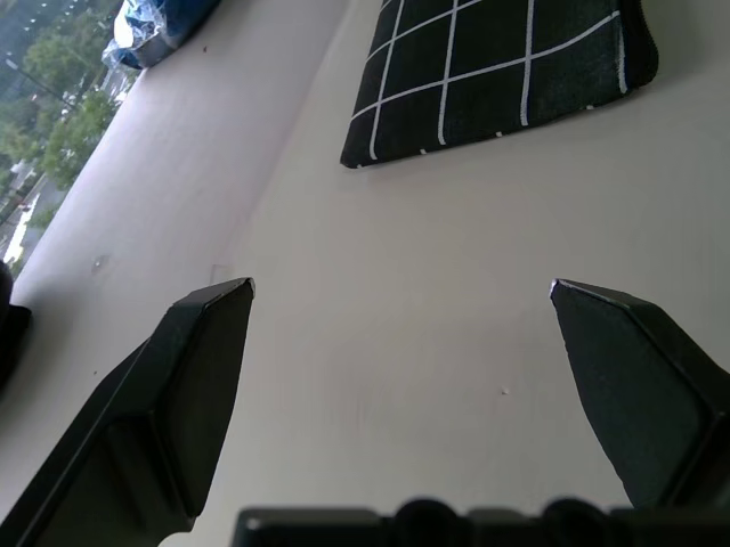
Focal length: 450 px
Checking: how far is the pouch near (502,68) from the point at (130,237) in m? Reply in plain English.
Roughly 0.303m in a straight line.
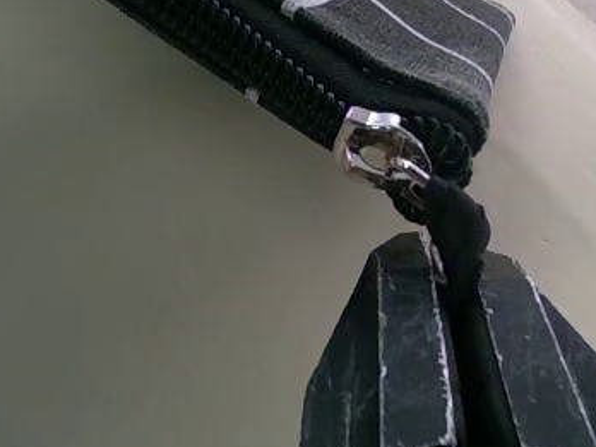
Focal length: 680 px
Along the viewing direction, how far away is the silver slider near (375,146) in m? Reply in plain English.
Looks like 0.088m.
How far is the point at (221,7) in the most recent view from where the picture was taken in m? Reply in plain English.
Depth: 0.088m.
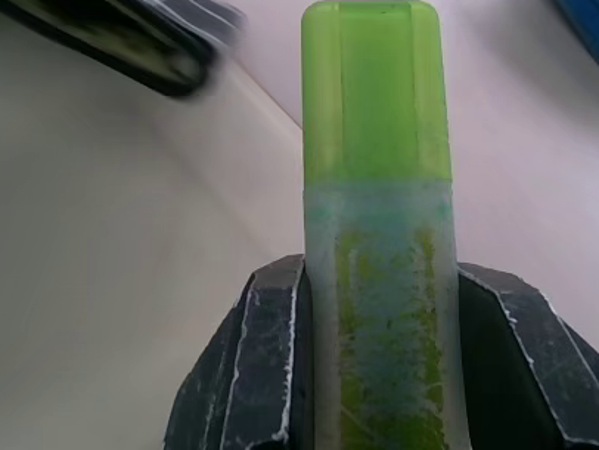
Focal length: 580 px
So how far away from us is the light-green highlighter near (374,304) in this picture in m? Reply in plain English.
The camera is 0.084m from the light-green highlighter near (374,304).
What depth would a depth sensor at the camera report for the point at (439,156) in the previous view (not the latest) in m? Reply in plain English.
0.090m, roughly.
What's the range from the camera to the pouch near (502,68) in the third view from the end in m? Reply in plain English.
Looks like 0.189m.
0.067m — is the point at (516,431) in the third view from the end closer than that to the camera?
no
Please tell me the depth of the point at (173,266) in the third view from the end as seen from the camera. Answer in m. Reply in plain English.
About 0.296m from the camera.
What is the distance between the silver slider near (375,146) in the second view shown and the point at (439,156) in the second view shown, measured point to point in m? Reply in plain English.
~0.009m
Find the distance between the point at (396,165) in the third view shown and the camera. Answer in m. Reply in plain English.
About 0.089m.
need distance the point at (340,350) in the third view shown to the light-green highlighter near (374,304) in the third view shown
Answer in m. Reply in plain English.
My estimate is 0.008m.
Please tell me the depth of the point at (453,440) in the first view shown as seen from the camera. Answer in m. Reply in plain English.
Around 0.142m.
